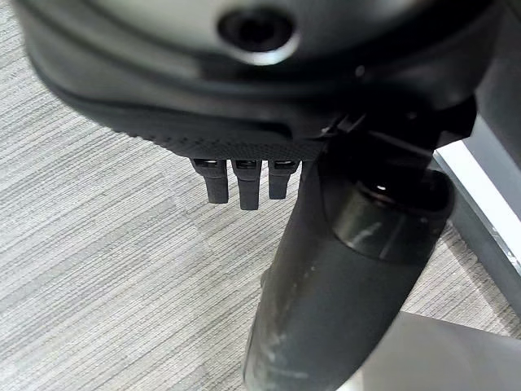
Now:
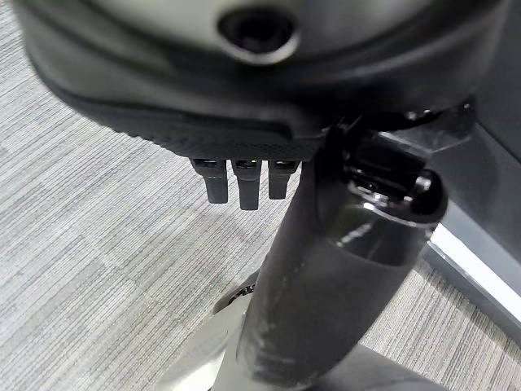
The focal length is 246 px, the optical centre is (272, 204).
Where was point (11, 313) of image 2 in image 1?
[89, 226]
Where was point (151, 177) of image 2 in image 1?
hidden
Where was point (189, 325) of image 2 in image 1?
[236, 283]
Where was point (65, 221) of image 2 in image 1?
[149, 156]
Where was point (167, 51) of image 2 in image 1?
on the gripper
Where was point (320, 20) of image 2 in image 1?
on the gripper
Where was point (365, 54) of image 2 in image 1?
on the gripper
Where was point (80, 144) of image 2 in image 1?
hidden
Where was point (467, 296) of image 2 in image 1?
out of view
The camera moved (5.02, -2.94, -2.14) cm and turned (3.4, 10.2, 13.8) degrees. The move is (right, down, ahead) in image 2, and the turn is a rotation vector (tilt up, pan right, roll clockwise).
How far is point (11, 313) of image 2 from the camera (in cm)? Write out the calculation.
Same point in image 1: (89, 226)
Lens distortion: too large to triangulate
Depth by eye ≈ 42.6 cm
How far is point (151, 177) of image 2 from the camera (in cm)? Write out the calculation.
Same point in image 1: hidden, so can't triangulate
Depth by eye ≈ 51.5 cm
